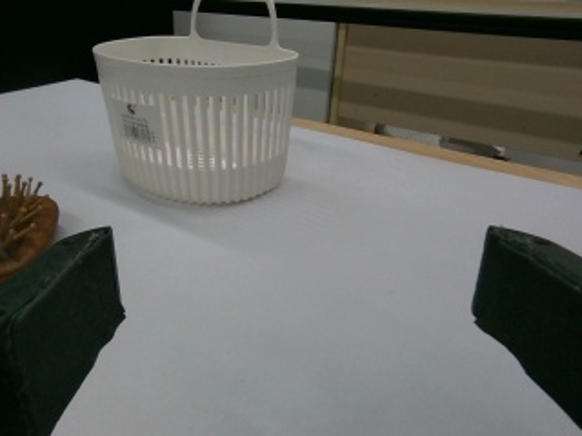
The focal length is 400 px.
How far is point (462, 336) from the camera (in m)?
0.188
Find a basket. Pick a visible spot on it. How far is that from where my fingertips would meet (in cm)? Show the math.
Where the fingertips would meet: pixel (292, 240), depth ≈ 11.2 cm
Basket: pixel (199, 93), depth ≈ 24.5 cm
Ahead = object depth - fingertip depth = 24.5 - 11.2 = 13.3 cm
Right of the fingertips ≈ -4.7 cm
Down from the fingertips ≈ -8.4 cm
Distance = sqrt(ahead^2 + right^2 + down^2) = sqrt(13.3^2 + (-4.7)^2 + (-8.4)^2) = 16.4 cm
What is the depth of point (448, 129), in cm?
134.0
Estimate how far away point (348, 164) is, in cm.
36.9
